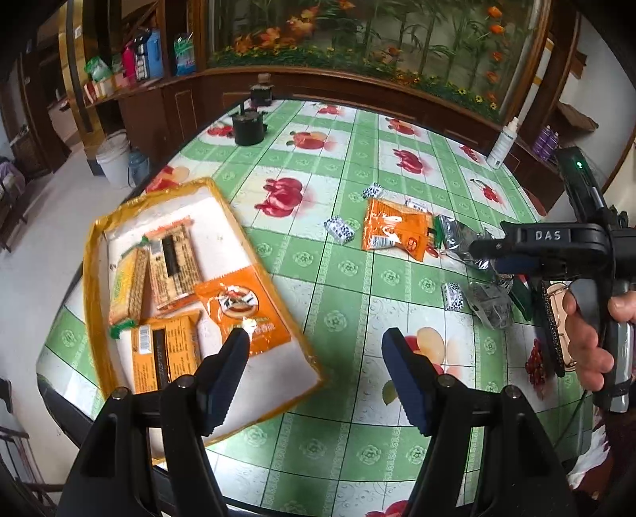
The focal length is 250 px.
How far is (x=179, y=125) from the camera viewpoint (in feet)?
3.766

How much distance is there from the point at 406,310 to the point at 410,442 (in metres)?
0.145

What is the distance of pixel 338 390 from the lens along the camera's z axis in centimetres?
20.3

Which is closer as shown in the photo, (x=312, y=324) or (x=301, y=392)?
(x=301, y=392)

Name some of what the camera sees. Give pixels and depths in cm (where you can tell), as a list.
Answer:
- orange packet (244, 308): 22.0 cm
- orange snack bag (393, 230): 28.5 cm
- yellow tray (90, 254)
- green-edged cracker pack (125, 286): 19.4 cm

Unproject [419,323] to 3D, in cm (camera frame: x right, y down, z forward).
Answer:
(11.4, 6.2, 24.9)

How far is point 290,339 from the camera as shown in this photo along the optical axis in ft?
0.724

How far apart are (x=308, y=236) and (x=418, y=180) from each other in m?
0.253

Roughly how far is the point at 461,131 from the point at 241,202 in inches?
53.92

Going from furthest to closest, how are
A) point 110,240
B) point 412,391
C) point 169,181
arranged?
point 169,181 > point 110,240 > point 412,391

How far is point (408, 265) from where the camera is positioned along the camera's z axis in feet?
0.954

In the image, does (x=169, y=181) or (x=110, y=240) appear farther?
(x=169, y=181)

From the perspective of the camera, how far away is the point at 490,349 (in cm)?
23.5

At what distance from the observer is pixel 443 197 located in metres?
0.388

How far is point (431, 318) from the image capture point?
0.253 metres

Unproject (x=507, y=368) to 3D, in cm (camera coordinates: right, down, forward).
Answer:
(24.3, 12.9, 22.0)

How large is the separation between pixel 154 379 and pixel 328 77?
4.444ft

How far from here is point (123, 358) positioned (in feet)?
0.596
